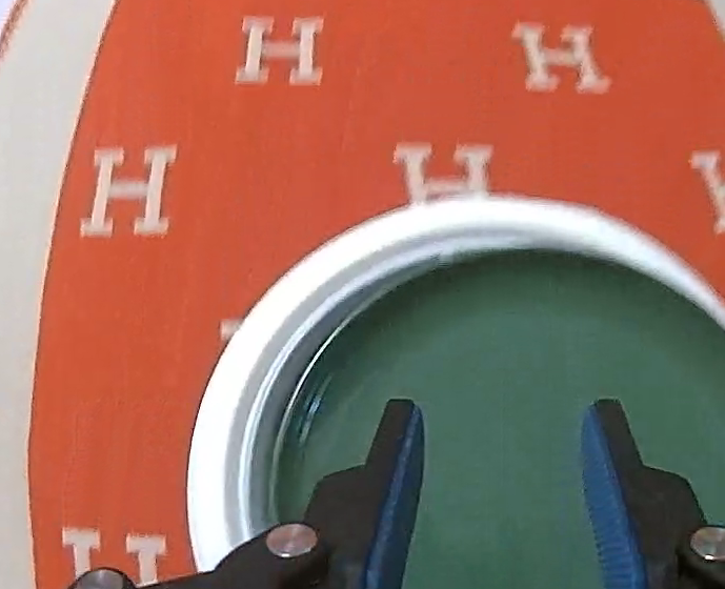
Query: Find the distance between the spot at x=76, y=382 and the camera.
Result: about 9.8 inches
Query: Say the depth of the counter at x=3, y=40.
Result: about 13.1 inches
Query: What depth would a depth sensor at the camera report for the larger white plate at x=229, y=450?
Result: about 8.5 inches
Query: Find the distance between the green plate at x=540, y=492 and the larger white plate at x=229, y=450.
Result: about 4.2 inches
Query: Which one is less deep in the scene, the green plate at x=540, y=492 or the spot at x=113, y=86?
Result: the green plate at x=540, y=492
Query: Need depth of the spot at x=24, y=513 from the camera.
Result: about 8.8 inches
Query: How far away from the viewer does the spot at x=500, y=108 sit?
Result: about 11.9 inches
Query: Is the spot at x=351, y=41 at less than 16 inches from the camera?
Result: yep
